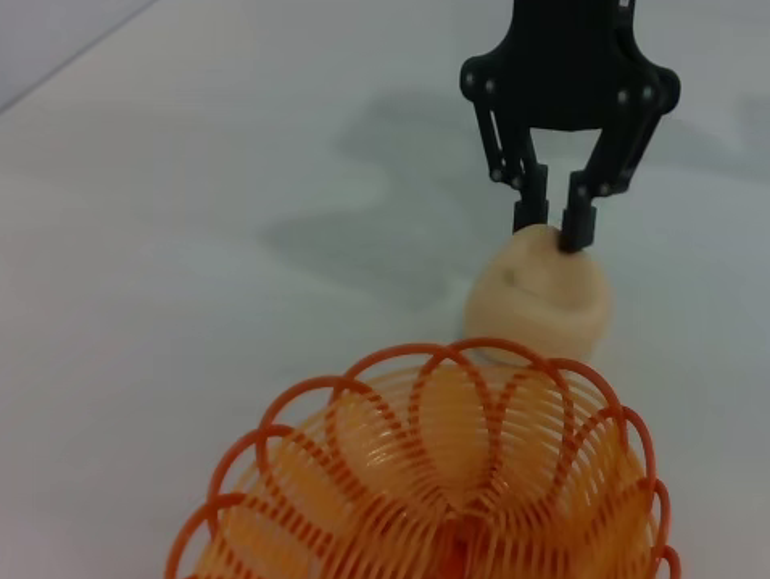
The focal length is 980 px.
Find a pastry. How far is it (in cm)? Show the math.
Location: (542, 299)
Edge pixels: (529, 348), (557, 230)
Size in the image = √((557 - 529)² + (348 - 230)²) = 121 px
Actual size ≈ 5.3 cm
Distance = focal length · actual size / size in the image = 980 · 5.3 / 121 = 42.9 cm
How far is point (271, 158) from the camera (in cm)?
57.5
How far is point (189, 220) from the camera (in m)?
0.52
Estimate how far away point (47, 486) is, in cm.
37.3
